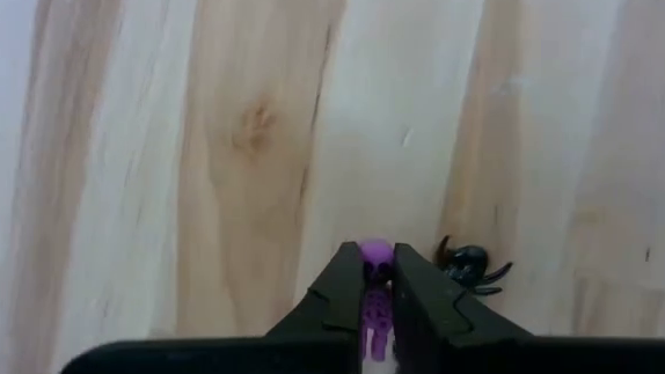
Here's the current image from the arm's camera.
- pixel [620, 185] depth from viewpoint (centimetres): 13
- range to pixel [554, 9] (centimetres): 12
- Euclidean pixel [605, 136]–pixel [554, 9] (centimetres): 5
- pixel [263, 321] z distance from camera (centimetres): 12
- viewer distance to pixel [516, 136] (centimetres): 12
